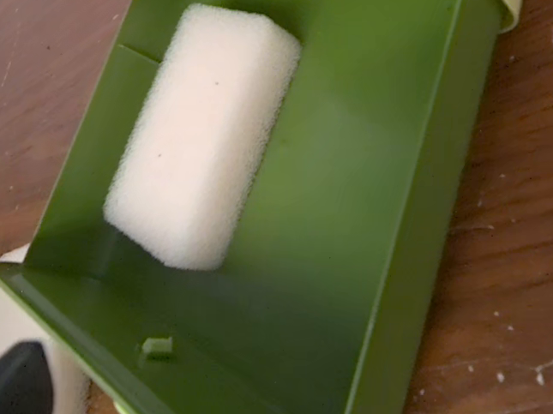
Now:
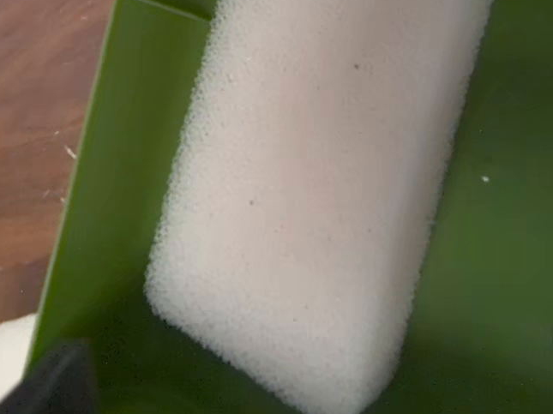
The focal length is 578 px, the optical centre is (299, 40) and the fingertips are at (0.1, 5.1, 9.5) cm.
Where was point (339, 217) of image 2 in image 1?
[196, 160]
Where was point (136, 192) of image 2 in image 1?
[107, 157]
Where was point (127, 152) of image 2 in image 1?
[106, 131]
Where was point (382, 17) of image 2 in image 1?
[232, 59]
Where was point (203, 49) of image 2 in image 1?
[154, 78]
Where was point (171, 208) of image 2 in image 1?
[122, 163]
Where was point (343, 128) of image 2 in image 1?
[205, 115]
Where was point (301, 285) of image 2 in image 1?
[173, 196]
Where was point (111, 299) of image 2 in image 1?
[87, 215]
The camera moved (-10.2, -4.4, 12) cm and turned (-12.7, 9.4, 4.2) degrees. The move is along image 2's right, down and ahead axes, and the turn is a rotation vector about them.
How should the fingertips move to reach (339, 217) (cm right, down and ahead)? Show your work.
In image 1: (196, 160)
Lens distortion: small
Without the rotation = (196, 160) rotated by (12.7, -9.4, -4.2) degrees = (102, 43)
Disparity in x = 102 − 339 = -237 px
Pixels from centre = 102 − 299 = -197 px
Depth = (focal length × move right − pixels from centre × move ahead) ÷ disparity = (578 × (-10.2) − (-197) × 12) ÷ (-237) = (-5895.6 − (-2364)) ÷ (-237) = -3531.6 ÷ (-237) = 14.9 cm
Right of the camera ≈ 1.0 cm
Down from the camera ≈ 4.3 cm
From the fingertips = (right, down, depth) − fingertips = (1.0, 4.3, 14.9) − (0.1, 5.1, 9.5) = (0.9, -0.8, 5.4) cm
Would closing now pinch that exact spot? no
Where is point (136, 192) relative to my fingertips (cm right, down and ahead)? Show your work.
In image 1: (107, 157)
Lens distortion: small
Without the rotation = (107, 157) rotated by (12.7, -9.4, -4.2) degrees = (5, 49)
Disparity in y = 49 − 192 = -143 px
Pixels from centre = 49 − 40 = 9 px
Depth = (focal length × move down − pixels from centre × move ahead) ÷ disparity = (578 × (-4.4) − 9 × 12) ÷ (-143) = (-2543.2 − 108) ÷ (-143) = -2651.2 ÷ (-143) = 18.5 cm
Right of the camera ≈ -5.2 cm
Down from the camera ≈ 4.5 cm
From the fingertips = (right, down, depth) − fingertips = (-5.2, 4.5, 18.5) − (0.1, 5.1, 9.5) = (-5.3, -0.6, 9.0) cm
Would closing now pinch that exact spot? no
